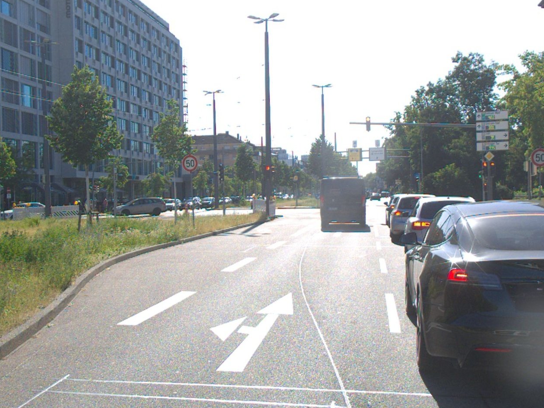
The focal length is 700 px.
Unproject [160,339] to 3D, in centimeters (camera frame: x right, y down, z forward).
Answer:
(-119, 138, 748)

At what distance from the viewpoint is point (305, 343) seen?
24.1ft

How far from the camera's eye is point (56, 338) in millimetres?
7576

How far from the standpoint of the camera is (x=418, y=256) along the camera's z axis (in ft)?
28.6

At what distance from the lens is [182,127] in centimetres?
3251

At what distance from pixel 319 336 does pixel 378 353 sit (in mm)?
859

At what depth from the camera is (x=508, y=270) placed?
5173 mm

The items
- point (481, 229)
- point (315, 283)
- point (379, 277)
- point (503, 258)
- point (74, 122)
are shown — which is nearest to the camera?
point (503, 258)

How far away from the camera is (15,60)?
7798 centimetres

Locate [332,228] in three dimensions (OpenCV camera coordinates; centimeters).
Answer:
(253, 100, 2982)

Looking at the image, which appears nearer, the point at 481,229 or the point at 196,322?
the point at 481,229

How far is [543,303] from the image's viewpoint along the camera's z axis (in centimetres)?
511

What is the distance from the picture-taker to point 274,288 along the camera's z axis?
37.8 feet

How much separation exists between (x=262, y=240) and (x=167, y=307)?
13379 mm

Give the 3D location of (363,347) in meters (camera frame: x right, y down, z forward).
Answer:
(0.91, 1.38, 7.11)

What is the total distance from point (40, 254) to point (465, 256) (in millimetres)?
9135

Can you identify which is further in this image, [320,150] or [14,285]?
[320,150]

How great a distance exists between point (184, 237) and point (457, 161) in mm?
62783

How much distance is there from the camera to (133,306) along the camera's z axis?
9.59 metres

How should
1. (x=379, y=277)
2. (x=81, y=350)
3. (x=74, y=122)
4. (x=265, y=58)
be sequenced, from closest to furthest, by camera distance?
(x=81, y=350)
(x=379, y=277)
(x=74, y=122)
(x=265, y=58)

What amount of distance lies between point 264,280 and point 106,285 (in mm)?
2740

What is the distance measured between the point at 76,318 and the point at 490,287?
5.36 meters

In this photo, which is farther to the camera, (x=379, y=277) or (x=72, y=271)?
(x=379, y=277)
